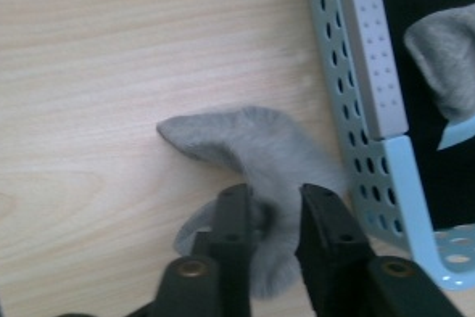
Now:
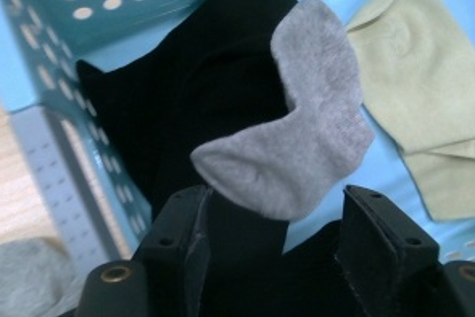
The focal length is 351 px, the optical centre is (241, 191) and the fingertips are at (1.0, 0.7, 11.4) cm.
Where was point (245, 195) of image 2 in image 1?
[448, 72]
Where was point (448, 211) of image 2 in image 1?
out of view
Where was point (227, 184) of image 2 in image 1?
[438, 58]
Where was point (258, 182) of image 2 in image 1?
[466, 60]
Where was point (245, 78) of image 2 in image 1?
out of view
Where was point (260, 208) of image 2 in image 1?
[453, 89]
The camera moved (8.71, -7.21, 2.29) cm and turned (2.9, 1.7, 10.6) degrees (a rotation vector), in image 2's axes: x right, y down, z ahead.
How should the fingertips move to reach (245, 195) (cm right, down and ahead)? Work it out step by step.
In image 1: (448, 72)
Lens distortion: small
Corrected for the turn = (448, 72) rotated by (-2.9, -1.7, -10.6) degrees = (408, 59)
Shift in x = 408 - 245 = 163 px
Pixels from centre = 408 - 241 = 167 px
Depth = (focal length * move right - pixels from centre * move ahead) / shift = (351 * 8.71 - 167 * 2.29) / 163 = (3057.21 - 382.43) / 163 = 2674.78 / 163 = 16.4 cm
Right of the camera = (x - centre x) * depth / focal length = (245 - 241) * 16.4 / 351 = 0.2 cm
Down from the camera = (y - centre y) * depth / focal length = (195 - 191) * 16.4 / 351 = 0.2 cm
From the fingertips = (right, down, depth) - fingertips = (0.2, 0.2, 16.4) - (1.0, 0.7, 11.4) = (-0.8, -0.5, 5.0) cm
Between the fingers? no
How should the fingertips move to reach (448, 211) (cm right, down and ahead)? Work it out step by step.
In image 1: out of view, so can't triangulate
Depth: about 21.5 cm
Right of the camera = (x - centre x) * depth / focal length = (448 - 241) * 21.5 / 351 = 12.7 cm
Down from the camera = (y - centre y) * depth / focal length = (211 - 191) * 21.5 / 351 = 1.2 cm
From the fingertips = (right, down, depth) - fingertips = (12.7, 1.2, 21.5) - (1.0, 0.7, 11.4) = (11.7, 0.5, 10.1) cm
Between the fingers? no
